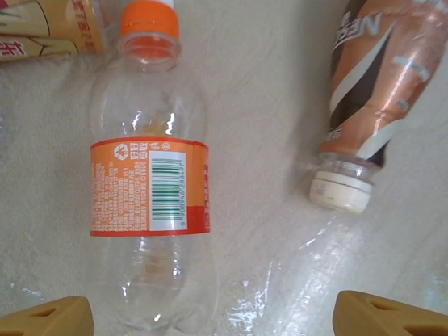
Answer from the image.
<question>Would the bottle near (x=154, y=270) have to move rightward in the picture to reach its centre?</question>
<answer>yes</answer>
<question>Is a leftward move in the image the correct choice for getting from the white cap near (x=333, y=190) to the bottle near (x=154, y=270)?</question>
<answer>yes</answer>
